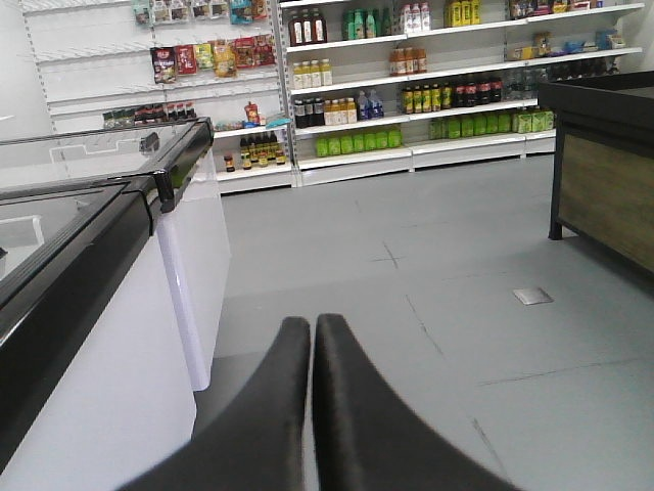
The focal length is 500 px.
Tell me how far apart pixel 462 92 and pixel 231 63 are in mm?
1820

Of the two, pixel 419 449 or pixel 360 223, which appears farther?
pixel 360 223

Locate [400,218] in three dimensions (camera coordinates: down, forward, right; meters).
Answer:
(-0.030, 3.041, 0.511)

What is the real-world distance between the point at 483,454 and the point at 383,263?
48.09 inches

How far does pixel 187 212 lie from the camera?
114.9 centimetres

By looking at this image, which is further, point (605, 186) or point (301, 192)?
point (301, 192)

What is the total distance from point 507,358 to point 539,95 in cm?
129.0

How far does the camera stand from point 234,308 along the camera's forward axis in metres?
2.19

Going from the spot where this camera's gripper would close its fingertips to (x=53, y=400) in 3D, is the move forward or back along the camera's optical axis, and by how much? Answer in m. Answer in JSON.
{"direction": "forward", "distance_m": 0.371}

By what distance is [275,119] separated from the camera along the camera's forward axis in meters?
4.04

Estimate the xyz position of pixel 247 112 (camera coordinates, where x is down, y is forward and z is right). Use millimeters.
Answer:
(-897, 4073, -542)

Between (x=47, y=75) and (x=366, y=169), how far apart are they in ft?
8.36

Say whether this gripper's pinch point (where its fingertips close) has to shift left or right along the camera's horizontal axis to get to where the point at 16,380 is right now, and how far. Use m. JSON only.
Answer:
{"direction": "left", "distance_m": 0.239}

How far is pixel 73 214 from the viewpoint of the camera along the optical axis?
2.772ft

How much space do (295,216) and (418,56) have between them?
5.561ft

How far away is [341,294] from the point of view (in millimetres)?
2210

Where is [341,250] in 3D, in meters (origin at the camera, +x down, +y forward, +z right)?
(0.141, 2.668, 0.141)

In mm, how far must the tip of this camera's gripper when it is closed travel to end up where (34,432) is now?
443

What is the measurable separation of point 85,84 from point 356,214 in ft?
7.85

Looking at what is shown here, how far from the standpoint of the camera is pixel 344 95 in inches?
160.79

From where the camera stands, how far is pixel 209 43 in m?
3.90

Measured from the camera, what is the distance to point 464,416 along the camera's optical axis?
4.715ft

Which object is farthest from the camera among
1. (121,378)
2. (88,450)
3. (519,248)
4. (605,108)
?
(519,248)

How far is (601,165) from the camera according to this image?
2053mm

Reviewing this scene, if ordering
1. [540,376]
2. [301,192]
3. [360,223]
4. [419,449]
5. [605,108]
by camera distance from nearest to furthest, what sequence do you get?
[419,449]
[540,376]
[605,108]
[360,223]
[301,192]

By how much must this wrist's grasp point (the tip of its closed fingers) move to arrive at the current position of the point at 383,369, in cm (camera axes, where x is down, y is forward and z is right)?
(45.4, 155.7, 22.6)

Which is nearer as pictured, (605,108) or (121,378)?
(121,378)
